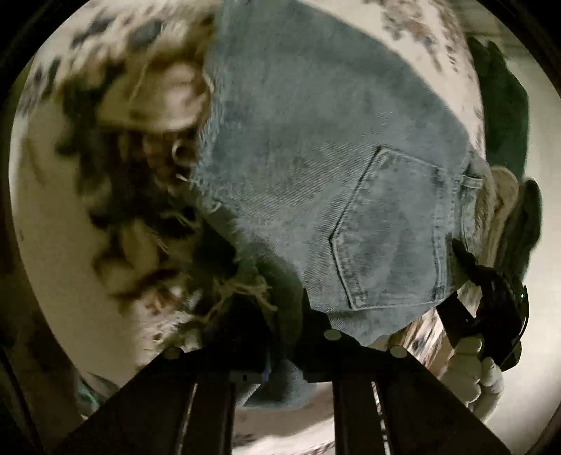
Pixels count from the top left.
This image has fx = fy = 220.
### So how far away from us is the surface at <276, 83> in this picture?
about 3.2 inches

### does the camera sit more than 2 inches from the surface at <266, 134>
yes

### For this image, determine the depth of the surface at <265, 145>.
about 3.6 inches

### how far is the surface at <342, 96> from the surface at <266, 134> in real life
about 1.9 inches

### How far back from the lens is the surface at <342, 96>?
about 3.7 inches

